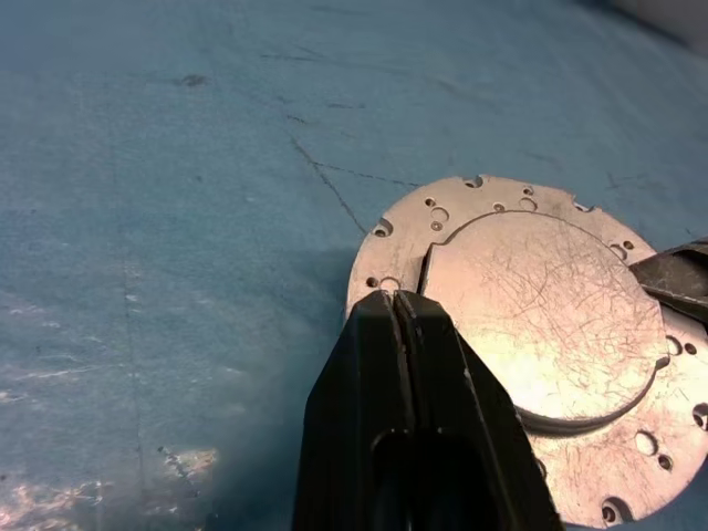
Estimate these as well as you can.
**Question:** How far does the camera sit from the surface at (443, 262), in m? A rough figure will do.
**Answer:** 0.11 metres, roughly.

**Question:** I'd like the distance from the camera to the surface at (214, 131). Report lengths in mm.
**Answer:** That's 162 millimetres.

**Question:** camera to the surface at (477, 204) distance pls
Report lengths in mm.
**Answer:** 133 millimetres or so.

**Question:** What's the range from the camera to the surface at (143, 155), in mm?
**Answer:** Around 143 millimetres.

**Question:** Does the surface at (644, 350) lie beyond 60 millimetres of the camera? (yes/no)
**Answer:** yes

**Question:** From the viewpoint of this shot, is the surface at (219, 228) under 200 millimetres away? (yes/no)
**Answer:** yes

